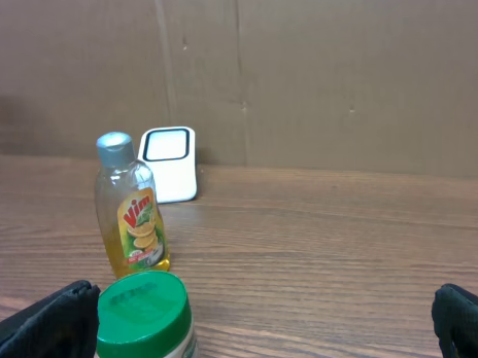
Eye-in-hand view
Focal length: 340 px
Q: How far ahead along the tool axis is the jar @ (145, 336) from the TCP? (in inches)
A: About 2.9 inches
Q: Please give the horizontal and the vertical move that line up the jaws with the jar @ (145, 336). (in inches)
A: Left 3.2 inches, down 4.2 inches
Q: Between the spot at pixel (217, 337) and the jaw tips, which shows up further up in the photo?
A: The jaw tips
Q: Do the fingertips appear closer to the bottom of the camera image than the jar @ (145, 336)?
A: No
